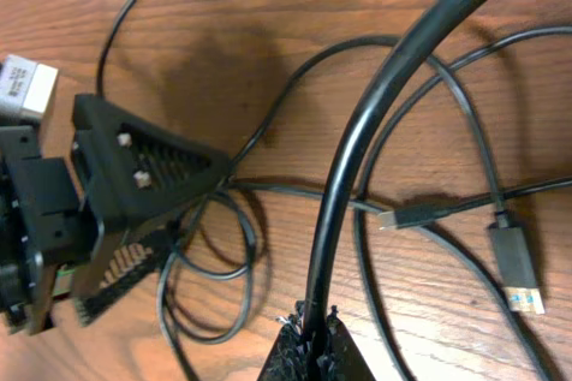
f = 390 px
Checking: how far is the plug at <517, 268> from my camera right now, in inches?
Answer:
Estimated at 6.6 in.
